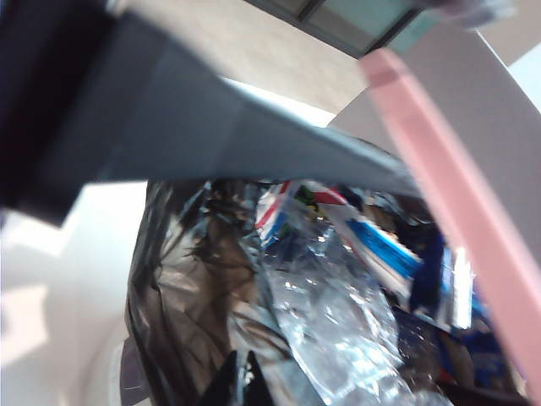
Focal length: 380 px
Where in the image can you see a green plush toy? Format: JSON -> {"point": null}
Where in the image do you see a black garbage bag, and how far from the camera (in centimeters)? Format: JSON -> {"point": [178, 280], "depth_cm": 14.8}
